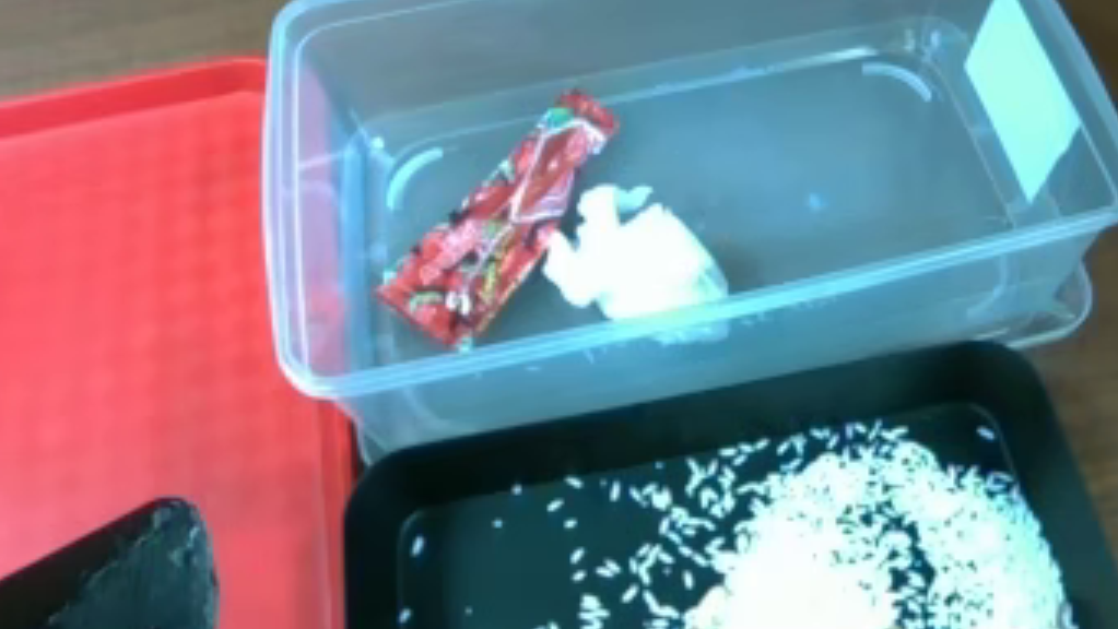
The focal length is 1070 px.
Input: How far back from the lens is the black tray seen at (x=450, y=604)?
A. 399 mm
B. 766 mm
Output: A
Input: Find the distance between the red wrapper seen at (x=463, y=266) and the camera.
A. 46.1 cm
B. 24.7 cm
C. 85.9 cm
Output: A
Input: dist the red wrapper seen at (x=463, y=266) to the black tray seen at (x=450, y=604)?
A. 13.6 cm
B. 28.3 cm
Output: A
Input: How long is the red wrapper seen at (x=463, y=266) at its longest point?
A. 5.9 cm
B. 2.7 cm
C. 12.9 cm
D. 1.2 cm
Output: C
